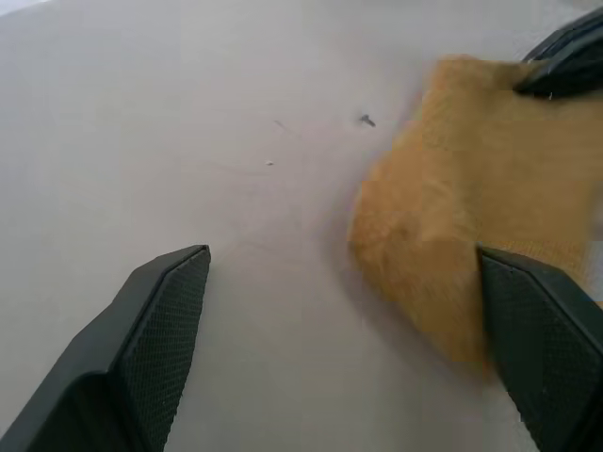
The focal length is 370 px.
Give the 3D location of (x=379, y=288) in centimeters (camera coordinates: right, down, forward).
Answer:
(2.1, 1.6, 9.9)

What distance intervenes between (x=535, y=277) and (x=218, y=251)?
0.08 metres

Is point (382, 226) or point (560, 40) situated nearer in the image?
point (382, 226)

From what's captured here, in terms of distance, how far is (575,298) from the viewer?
66 mm

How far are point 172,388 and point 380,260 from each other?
5.6 centimetres

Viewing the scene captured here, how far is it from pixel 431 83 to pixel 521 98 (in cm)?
4.7

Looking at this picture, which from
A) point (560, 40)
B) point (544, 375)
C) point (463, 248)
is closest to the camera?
point (544, 375)

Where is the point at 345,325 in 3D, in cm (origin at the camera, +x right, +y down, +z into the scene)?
(1.1, 2.5, 9.6)

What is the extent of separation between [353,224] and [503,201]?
5.0 centimetres

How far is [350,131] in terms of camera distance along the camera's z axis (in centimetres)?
15.2

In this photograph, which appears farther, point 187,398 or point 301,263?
point 301,263

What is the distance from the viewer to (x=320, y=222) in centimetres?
11.6

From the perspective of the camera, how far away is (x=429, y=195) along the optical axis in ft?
0.33

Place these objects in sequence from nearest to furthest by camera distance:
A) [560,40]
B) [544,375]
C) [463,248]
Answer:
1. [544,375]
2. [463,248]
3. [560,40]

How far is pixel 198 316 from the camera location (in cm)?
9.1

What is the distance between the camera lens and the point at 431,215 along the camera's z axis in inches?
3.75

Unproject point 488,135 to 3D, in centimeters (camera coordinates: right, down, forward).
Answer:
(7.3, -3.7, 14.5)

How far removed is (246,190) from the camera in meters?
0.12

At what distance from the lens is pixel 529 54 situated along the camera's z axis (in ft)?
0.60

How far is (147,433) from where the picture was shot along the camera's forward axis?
0.203 ft

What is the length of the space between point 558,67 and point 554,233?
94mm

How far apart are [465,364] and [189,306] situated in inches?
2.57
